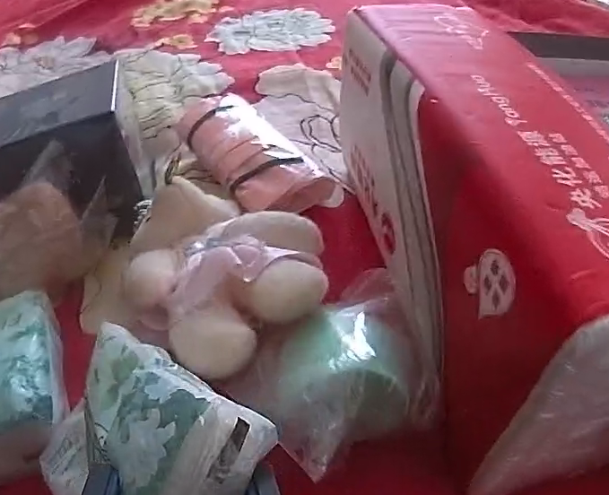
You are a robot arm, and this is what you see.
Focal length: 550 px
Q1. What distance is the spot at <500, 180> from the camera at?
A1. Its depth is about 138 mm.

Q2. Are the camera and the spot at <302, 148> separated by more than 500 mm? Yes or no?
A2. No.

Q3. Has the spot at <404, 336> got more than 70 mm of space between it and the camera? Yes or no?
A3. Yes.

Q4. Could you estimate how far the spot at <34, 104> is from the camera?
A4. 250 mm from the camera.

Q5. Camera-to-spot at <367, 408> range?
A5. The spot at <367, 408> sits about 153 mm away.

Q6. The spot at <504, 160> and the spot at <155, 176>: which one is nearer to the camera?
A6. That's the spot at <504, 160>.

